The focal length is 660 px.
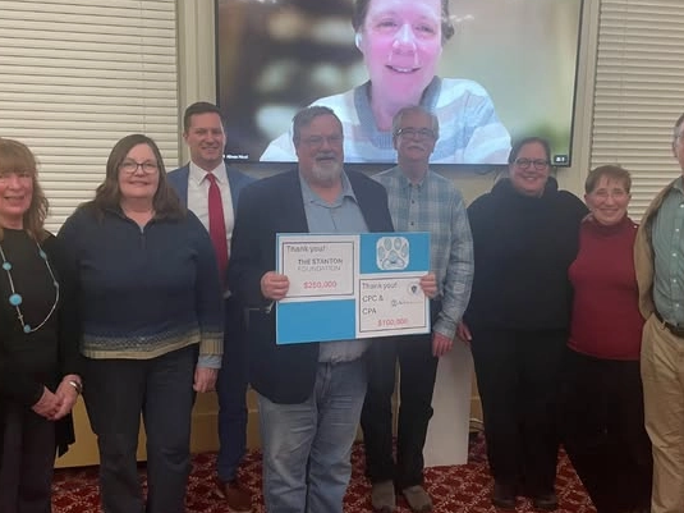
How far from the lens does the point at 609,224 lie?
8.66 feet

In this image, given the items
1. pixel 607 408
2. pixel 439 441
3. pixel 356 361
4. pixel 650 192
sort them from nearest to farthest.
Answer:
pixel 356 361, pixel 607 408, pixel 439 441, pixel 650 192

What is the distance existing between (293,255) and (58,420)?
92cm

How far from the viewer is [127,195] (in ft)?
7.18

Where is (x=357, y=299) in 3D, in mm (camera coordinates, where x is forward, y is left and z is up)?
(2204, -52, -144)

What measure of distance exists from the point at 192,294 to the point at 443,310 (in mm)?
1036

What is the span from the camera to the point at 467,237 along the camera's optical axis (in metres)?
2.75

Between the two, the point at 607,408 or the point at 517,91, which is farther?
the point at 517,91

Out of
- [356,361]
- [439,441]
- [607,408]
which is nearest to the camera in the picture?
[356,361]

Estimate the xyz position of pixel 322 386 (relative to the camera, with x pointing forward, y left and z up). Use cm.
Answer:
(225, 6, -44)

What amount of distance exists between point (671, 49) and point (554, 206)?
181cm

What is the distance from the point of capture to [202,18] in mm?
3351

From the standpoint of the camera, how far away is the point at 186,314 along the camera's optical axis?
2.30 m

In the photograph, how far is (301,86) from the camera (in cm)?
344

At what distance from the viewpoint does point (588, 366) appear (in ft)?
8.88

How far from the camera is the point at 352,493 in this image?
3.10m

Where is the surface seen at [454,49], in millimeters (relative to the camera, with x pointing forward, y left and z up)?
(3593, -618, 1138)

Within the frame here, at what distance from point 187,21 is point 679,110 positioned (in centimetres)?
291

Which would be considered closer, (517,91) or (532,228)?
(532,228)

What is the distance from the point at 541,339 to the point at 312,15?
1968mm

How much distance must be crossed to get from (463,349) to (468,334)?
0.30 metres

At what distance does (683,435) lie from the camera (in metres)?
2.44

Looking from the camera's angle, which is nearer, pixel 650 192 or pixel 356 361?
pixel 356 361
